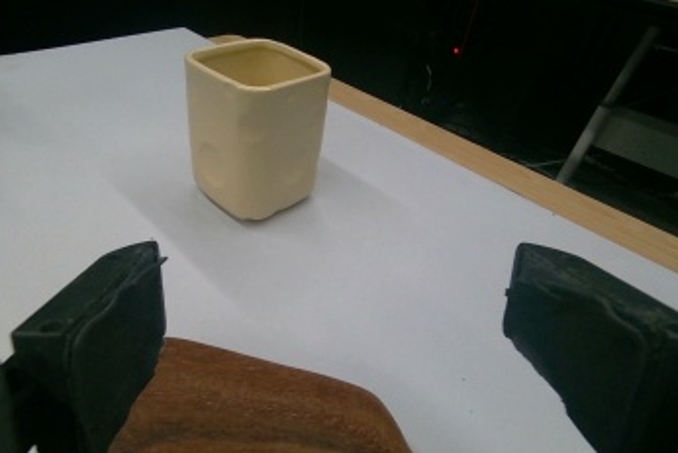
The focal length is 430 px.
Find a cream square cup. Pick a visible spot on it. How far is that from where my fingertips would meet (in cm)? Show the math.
Where the fingertips would meet: pixel (330, 259), depth: about 11.2 cm
Cream square cup: pixel (238, 150), depth: about 28.3 cm
Ahead = object depth - fingertip depth = 28.3 - 11.2 = 17.1 cm
Right of the fingertips: about -4.8 cm
Down from the fingertips: about -6.3 cm
Total distance = sqrt(ahead^2 + right^2 + down^2) = sqrt(17.1^2 + (-4.8)^2 + (-6.3)^2) = 18.8 cm
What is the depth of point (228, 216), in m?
0.334
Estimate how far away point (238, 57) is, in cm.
31.8
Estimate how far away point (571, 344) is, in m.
0.073
